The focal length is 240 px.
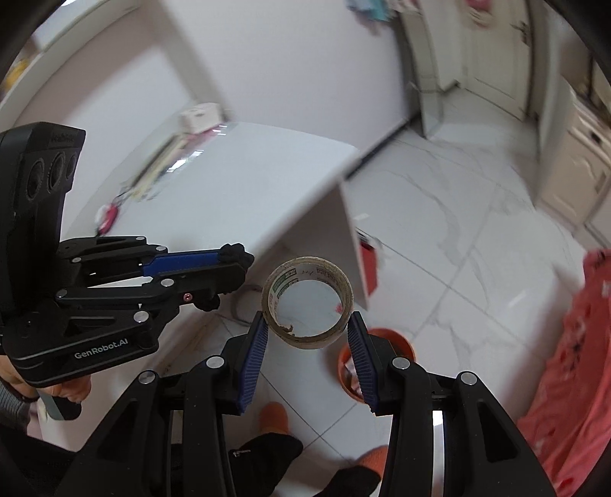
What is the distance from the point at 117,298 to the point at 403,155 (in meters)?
1.582

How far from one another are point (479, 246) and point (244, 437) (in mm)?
1347

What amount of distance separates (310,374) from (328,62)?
4.399 feet

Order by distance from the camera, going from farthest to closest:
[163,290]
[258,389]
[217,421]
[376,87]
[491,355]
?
[376,87] > [258,389] > [491,355] > [163,290] > [217,421]

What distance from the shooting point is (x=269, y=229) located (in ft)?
0.942

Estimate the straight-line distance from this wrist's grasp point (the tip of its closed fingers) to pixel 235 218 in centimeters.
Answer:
23.2

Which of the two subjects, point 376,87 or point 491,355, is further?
point 376,87

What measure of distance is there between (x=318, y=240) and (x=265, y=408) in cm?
69.3

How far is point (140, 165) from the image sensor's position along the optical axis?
1.808ft

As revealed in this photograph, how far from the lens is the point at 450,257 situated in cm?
90.4

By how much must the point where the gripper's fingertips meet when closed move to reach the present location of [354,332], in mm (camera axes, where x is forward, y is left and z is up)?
(-26, -22, 3)

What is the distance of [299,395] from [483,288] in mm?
878

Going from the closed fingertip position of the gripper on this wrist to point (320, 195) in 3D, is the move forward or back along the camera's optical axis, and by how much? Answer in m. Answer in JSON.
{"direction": "forward", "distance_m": 0.183}

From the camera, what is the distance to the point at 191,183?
429 mm

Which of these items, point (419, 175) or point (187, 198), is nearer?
point (187, 198)

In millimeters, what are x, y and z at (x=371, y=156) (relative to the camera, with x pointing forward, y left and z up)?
(1353, -426, 648)

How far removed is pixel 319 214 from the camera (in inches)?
21.10

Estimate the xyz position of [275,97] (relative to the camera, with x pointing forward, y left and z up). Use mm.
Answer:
(754, 111, 626)

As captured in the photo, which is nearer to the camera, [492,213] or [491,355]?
[491,355]

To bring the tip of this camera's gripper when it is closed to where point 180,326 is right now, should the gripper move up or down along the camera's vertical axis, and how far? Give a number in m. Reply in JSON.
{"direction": "down", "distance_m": 0.048}

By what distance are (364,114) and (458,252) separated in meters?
0.883

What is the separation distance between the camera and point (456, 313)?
0.779 m

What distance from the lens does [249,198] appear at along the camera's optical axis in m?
0.331

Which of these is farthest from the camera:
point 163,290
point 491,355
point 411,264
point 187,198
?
point 411,264

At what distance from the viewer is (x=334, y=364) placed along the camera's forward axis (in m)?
0.843

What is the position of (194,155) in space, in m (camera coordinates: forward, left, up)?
(0.507, 0.275, 0.263)

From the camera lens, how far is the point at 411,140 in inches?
54.20
